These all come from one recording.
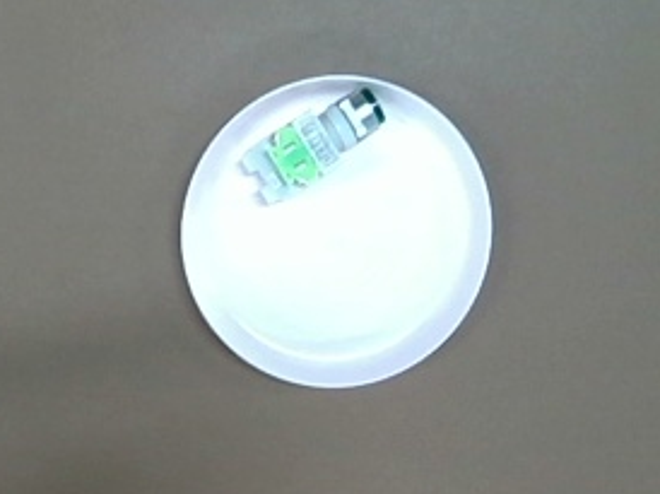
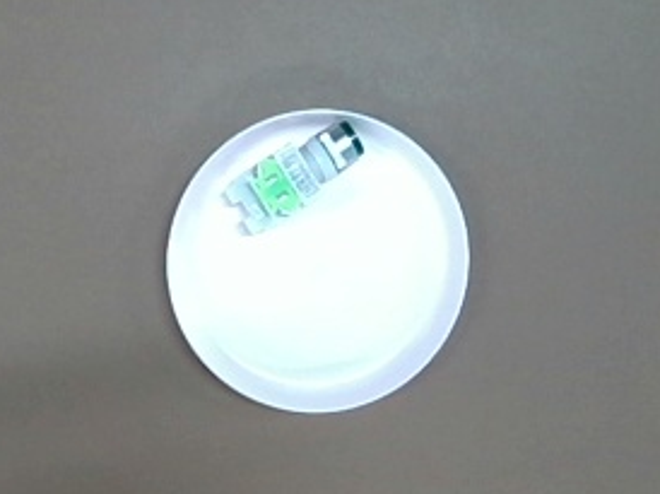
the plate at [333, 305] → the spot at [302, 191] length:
0.077m
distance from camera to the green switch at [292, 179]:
0.569m
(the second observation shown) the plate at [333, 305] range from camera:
0.598m
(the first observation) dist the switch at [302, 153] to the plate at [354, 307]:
0.103m
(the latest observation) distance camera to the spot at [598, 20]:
0.615m
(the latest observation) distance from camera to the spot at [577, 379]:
0.627m
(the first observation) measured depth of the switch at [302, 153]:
0.556m
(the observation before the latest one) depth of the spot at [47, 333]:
0.570m
